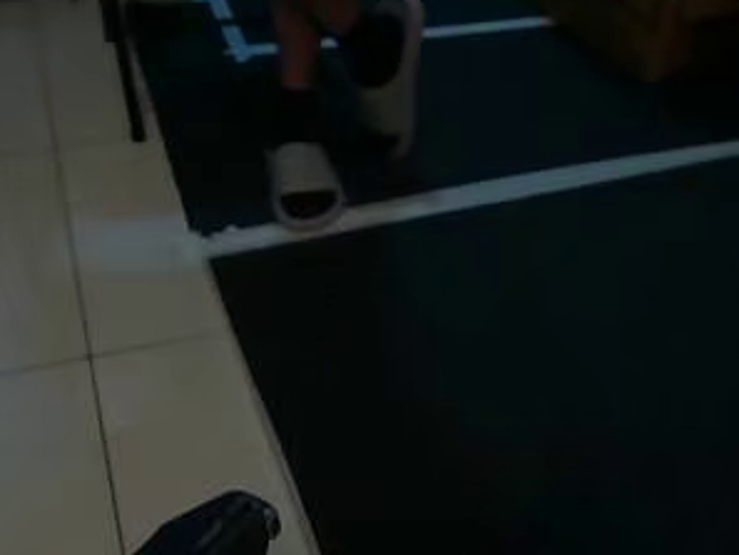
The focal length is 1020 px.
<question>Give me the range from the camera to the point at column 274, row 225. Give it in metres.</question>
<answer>1.51 metres</answer>
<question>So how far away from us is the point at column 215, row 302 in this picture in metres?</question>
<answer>1.38 metres</answer>
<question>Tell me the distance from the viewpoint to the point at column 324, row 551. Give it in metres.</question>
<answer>1.05 metres</answer>
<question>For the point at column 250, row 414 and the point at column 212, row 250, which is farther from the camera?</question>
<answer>the point at column 212, row 250</answer>
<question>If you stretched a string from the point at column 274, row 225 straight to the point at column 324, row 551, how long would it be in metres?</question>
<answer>0.59 metres</answer>
